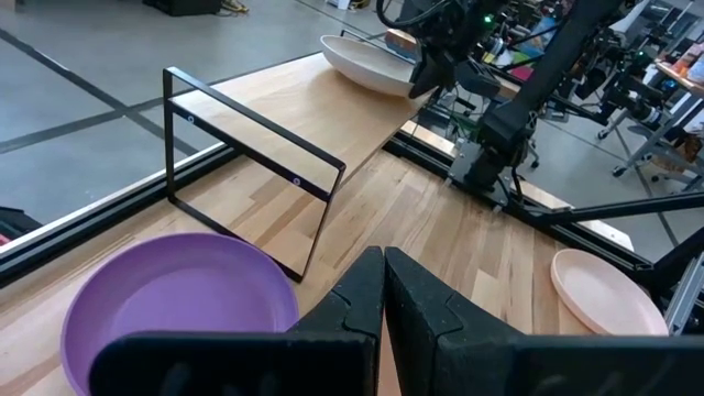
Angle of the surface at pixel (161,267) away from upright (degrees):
56
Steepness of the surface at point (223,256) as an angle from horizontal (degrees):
37
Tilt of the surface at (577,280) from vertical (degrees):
89
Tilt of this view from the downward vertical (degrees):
53
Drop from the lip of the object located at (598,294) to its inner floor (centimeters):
1.7
